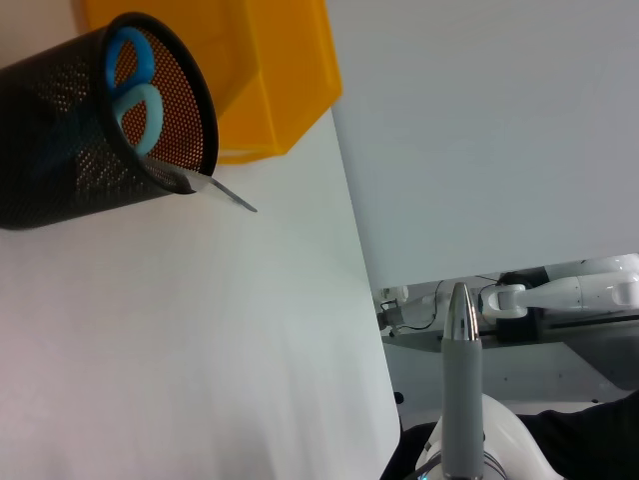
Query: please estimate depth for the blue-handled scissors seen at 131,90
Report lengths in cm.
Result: 24.9 cm.
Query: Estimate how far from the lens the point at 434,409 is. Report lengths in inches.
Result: 83.6 in.
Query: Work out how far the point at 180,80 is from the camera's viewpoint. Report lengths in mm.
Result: 311 mm.
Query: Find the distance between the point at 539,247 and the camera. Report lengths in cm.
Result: 73.9 cm.
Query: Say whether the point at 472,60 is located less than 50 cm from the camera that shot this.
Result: No.
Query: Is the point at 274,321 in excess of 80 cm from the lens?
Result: No.
